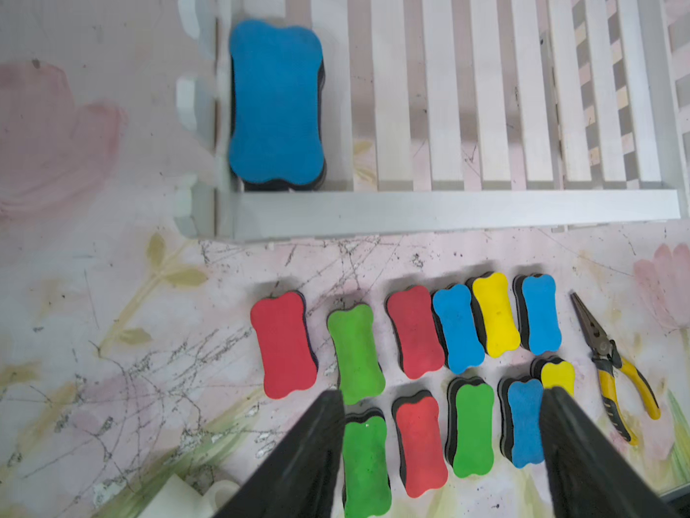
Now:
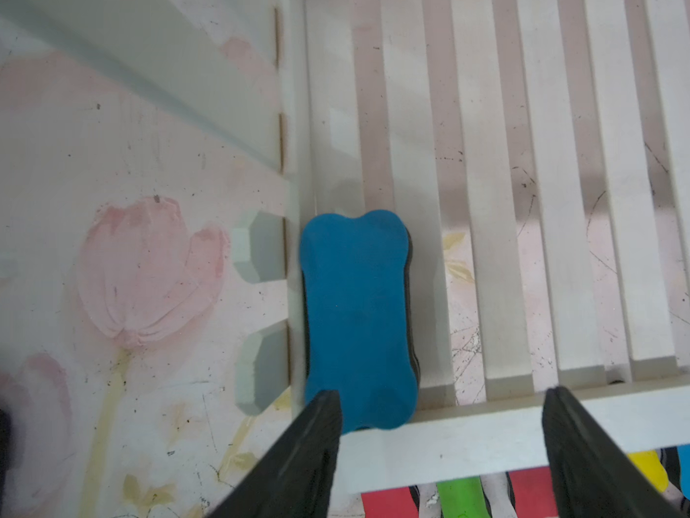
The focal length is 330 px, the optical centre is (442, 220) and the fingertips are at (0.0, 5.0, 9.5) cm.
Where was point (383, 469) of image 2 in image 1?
[292, 222]
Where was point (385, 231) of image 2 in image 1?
[303, 42]
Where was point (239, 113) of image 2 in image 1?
out of view
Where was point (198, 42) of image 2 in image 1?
out of view
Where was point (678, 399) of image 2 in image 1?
[509, 198]
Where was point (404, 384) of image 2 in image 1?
[313, 153]
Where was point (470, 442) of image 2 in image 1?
[364, 208]
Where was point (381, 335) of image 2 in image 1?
[296, 114]
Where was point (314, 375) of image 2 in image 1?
[239, 133]
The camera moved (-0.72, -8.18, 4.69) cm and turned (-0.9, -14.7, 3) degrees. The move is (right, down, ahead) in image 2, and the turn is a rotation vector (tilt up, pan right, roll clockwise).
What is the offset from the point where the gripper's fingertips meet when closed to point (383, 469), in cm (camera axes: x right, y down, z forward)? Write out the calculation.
Match in image 1: (292, 222)
Lens distortion: small
Without the rotation = (292, 222) rotated by (0.9, 14.7, -3) degrees = (385, 222)
Disparity in y = 222 - 469 = -247 px
Pixels from centre = 222 - 220 = 2 px
Depth = (focal length * move down - pixels from centre * move ahead) / disparity = (330 * (-8.18) - 2 * 4.69) / (-247) = (-2699.4 - 9.38) / (-247) = -2708.78 / (-247) = 11.0 cm
Right of the camera ~ -2.0 cm
Down from the camera ~ 7.8 cm
From the fingertips = (right, down, depth) - fingertips = (-2.0, 7.8, 11.0) - (0.0, 5.0, 9.5) = (-2.0, 2.8, 1.5) cm
Would the fingertips close on that exact spot? no
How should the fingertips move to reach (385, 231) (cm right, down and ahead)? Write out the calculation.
Match in image 1: (303, 42)
Lens distortion: small, but non-square pixels can throw off triangulation
Depth by eye ~ 11.8 cm
Right of the camera = (x - centre x) * depth / focal length = (385 - 442) * 11.8 / 330 = -2.0 cm
Down from the camera = (y - centre y) * depth / focal length = (231 - 220) * 11.8 / 330 = 0.4 cm
From the fingertips = (right, down, depth) - fingertips = (-2.0, 0.4, 11.8) - (0.0, 5.0, 9.5) = (-2.0, -4.6, 2.3) cm
Would the fingertips close on that exact spot? no
